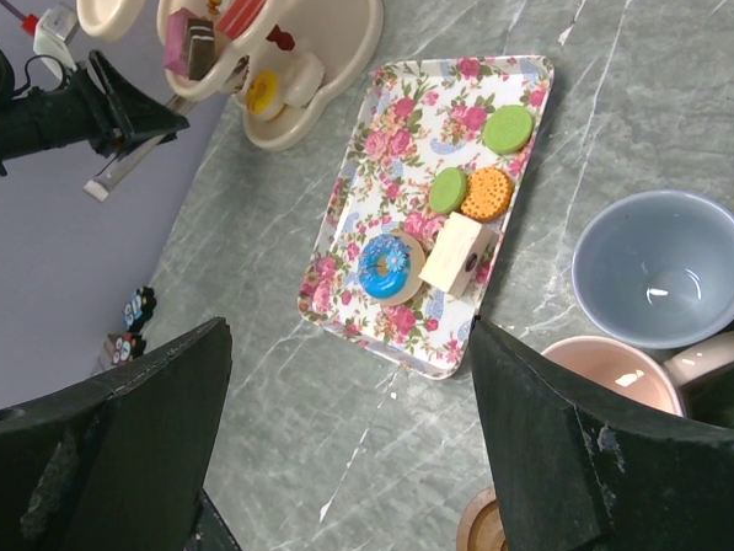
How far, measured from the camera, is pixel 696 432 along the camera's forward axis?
0.206ft

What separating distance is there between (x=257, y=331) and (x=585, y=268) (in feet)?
1.374

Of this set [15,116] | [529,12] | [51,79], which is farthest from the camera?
[51,79]

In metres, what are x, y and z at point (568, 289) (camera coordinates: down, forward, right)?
(0.011, 0.375, 0.157)

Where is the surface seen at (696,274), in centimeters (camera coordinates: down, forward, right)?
(0.0, 30.2, 20.8)

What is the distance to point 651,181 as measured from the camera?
35.3 cm

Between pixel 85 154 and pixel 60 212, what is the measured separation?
0.094 m

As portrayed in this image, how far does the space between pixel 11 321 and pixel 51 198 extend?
0.205 metres

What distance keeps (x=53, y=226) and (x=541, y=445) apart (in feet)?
2.653

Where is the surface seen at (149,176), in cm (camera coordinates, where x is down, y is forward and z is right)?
(-15.9, 77.2, -35.0)

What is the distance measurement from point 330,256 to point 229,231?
21.1 centimetres

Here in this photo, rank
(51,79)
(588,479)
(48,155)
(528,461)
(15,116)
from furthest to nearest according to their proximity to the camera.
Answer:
(48,155)
(51,79)
(15,116)
(528,461)
(588,479)

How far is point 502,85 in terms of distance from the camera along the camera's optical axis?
0.446m

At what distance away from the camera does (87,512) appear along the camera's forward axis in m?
0.075

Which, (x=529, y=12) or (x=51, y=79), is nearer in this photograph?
(x=529, y=12)

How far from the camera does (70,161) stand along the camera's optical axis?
2.274ft

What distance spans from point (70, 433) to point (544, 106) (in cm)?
41.7

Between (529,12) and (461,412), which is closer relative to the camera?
(461,412)

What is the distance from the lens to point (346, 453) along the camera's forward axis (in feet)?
1.565

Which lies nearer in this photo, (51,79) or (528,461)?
(528,461)

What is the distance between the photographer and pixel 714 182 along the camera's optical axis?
328 millimetres

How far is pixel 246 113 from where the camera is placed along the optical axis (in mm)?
678

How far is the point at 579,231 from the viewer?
378 millimetres
